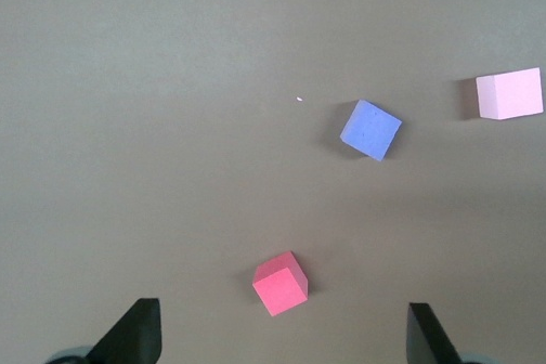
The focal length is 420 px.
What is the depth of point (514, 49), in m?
0.604
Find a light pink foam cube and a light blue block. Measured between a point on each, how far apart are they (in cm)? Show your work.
Light pink foam cube: at (510, 94), depth ≈ 55.3 cm
Light blue block: at (371, 128), depth ≈ 56.1 cm
Difference across the image ≈ 18.9 cm
Depth difference = 56.1 - 55.3 = 0.8 cm
Total distance = √(difference across the image² + depth difference²) = √(18.9² + 0.8²) = 18.9 cm
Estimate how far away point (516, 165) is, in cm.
63.3
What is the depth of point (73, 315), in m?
0.679
